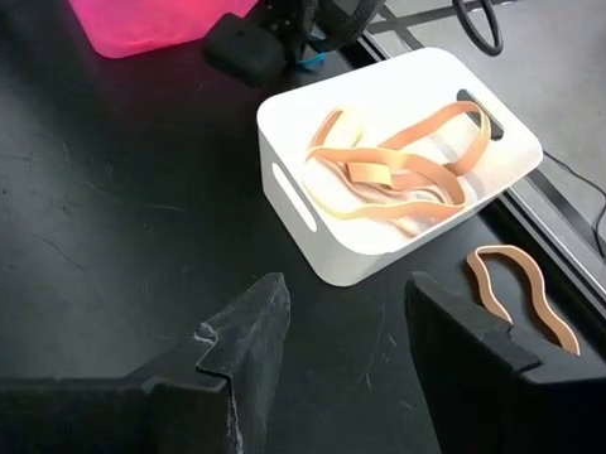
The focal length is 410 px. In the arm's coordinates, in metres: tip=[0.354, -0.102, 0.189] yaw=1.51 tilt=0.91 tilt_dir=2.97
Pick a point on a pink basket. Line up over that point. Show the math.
Pink basket: at (131, 27)
Where the gripper would land: (289, 401)
Error right in the image ≈ -0.169 m
Error up in the image ≈ 0.334 m
Image right, in the arm's axes = (cos(yaw), sin(yaw)) = (cos(1.51), sin(1.51)) = (0.061, 0.998)
Image up, in the arm's axes = (-sin(yaw), cos(yaw)) = (-0.998, 0.061)
Move = error right × image right + error up × image up = -0.169 × (0.061, 0.998) + 0.334 × (-0.998, 0.061) = (-0.344, -0.148) m
Goal = tip + move = (0.354, -0.102) + (-0.344, -0.148) = (0.010, -0.250) m
Distance to move = √((-0.344)² + (-0.148)²) = 0.374 m
Already lined up (within 0.02 m)? 0.374 ≥ 0.02, so no
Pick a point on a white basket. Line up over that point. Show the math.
White basket: at (400, 88)
Where the gripper would land: (289, 401)
Error right in the image ≈ 0.084 m
Error up in the image ≈ 0.246 m
Image right, in the arm's axes = (cos(yaw), sin(yaw)) = (cos(1.51), sin(1.51)) = (0.061, 0.998)
Image up, in the arm's axes = (-sin(yaw), cos(yaw)) = (-0.998, 0.061)
Move = error right × image right + error up × image up = 0.084 × (0.061, 0.998) + 0.246 × (-0.998, 0.061) = (-0.240, 0.099) m
Goal = tip + move = (0.354, -0.102) + (-0.240, 0.099) = (0.114, -0.003) m
Distance to move = √((-0.240)² + 0.099²) = 0.260 m
Already lined up (within 0.02 m)? 0.260 ≥ 0.02, so no
